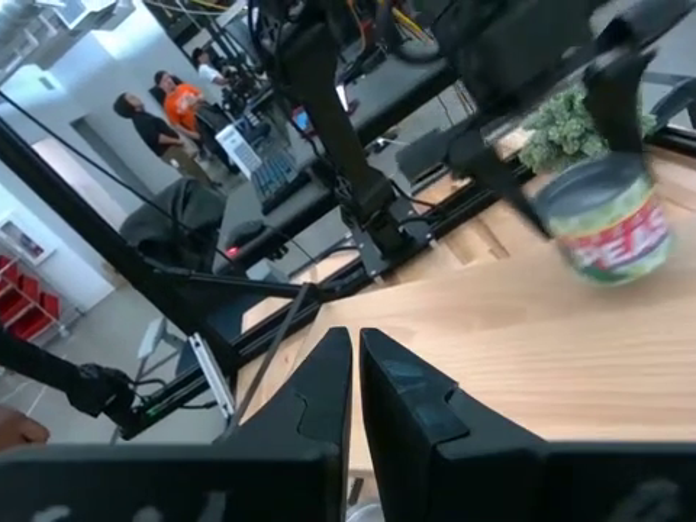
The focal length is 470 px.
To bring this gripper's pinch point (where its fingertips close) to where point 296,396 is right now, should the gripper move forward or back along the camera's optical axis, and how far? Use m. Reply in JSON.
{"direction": "back", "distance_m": 0.039}

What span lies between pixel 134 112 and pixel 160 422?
4056 mm

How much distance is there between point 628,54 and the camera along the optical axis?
28.1 centimetres

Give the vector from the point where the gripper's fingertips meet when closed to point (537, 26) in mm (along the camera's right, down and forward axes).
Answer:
(95, -140, 141)

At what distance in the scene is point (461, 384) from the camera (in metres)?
0.346

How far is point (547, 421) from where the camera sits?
28.9 centimetres

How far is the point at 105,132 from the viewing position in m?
4.319

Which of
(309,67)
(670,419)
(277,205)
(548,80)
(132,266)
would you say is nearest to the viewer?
(670,419)

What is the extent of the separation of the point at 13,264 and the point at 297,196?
4.377 meters

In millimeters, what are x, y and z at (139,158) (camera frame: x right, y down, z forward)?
(-2022, -991, 4439)

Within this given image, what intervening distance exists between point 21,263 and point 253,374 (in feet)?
15.074

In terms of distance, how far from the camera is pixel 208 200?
1.905 metres

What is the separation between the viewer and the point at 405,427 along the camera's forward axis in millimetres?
70

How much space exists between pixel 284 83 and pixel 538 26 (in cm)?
35.6

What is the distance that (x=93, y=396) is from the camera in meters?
0.768

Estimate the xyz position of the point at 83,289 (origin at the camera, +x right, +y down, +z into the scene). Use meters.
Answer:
(-2.677, 0.286, 4.567)

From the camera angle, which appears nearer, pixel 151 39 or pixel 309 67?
pixel 309 67

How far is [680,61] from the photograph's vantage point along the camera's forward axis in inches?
91.27

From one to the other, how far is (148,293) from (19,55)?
4503 mm

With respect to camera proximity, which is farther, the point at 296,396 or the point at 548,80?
the point at 548,80

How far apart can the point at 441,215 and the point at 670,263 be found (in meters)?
0.484

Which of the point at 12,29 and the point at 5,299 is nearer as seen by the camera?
the point at 12,29

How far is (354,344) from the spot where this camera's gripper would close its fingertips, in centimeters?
32.2

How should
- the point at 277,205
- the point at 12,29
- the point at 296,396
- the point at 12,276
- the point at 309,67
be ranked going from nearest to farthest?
the point at 296,396
the point at 309,67
the point at 277,205
the point at 12,29
the point at 12,276

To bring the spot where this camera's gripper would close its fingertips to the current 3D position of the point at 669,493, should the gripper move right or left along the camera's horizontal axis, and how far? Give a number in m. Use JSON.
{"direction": "right", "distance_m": 0.023}

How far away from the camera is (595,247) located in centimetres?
29.2

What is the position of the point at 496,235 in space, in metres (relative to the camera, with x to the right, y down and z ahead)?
(0.214, -0.037, 0.705)
